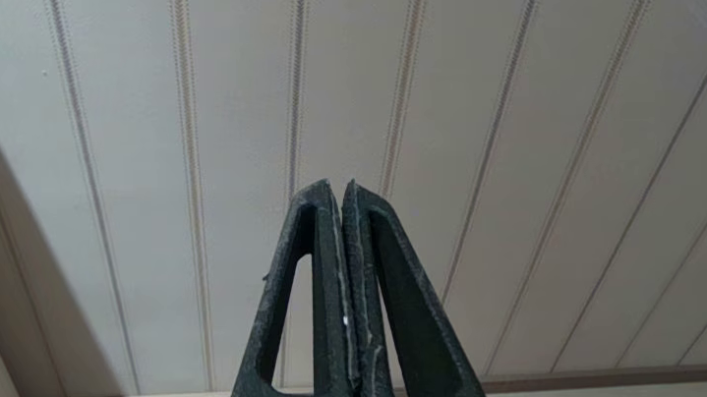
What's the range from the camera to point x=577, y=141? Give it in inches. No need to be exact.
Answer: The distance from the camera to point x=577, y=141 is 35 inches.
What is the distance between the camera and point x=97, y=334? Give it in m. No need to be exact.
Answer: From the lens, point x=97, y=334 is about 0.99 metres away.
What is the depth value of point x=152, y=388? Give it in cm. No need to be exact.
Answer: The depth of point x=152, y=388 is 111 centimetres.
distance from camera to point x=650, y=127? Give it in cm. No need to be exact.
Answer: The camera sees point x=650, y=127 at a depth of 89 centimetres.
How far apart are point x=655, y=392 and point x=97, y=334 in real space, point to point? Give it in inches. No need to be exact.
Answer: The real-world distance between point x=655, y=392 and point x=97, y=334 is approximately 43 inches.
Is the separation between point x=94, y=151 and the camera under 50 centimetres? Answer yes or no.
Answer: No.
